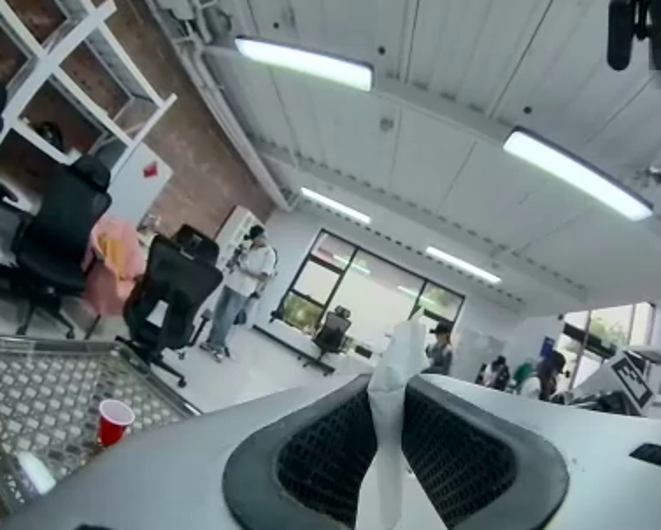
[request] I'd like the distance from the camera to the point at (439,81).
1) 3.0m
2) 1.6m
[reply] 2)
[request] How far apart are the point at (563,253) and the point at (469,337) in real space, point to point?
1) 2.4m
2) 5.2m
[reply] 1)
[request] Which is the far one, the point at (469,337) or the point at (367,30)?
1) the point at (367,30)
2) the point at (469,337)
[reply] 2)
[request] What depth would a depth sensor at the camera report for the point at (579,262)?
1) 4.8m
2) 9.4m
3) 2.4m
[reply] 3)
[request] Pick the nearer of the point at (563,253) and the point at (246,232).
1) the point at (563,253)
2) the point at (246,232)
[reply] 1)
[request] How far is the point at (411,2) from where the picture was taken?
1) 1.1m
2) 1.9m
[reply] 1)
